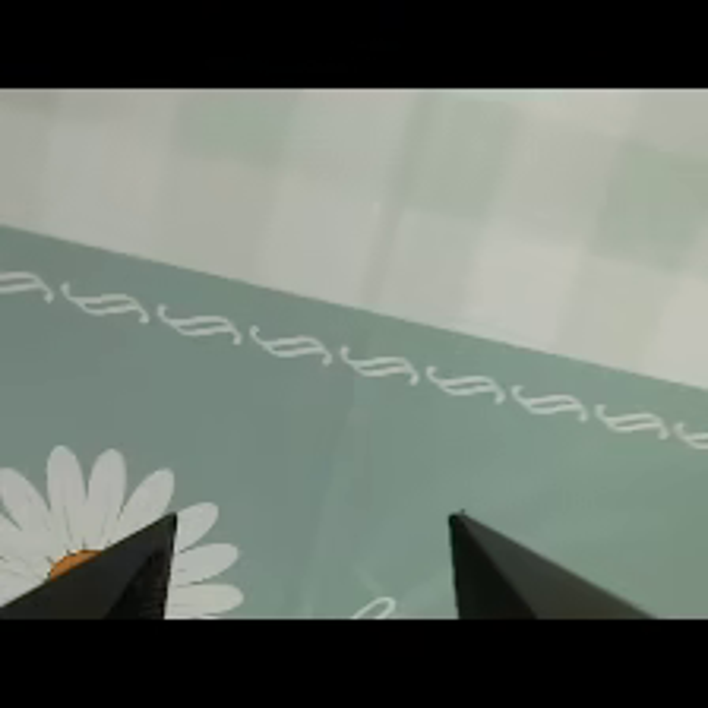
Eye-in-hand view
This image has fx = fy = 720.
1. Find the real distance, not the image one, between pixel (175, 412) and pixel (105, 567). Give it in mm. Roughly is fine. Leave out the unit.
144
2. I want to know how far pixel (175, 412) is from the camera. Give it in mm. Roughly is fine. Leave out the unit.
296
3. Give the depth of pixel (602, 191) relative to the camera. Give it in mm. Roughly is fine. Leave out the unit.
285
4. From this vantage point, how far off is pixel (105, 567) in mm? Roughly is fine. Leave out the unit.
155
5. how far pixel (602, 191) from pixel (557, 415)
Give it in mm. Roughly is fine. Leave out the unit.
92
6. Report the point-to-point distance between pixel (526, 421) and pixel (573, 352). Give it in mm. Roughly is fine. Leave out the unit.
35
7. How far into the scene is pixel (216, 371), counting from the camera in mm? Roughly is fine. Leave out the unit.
293
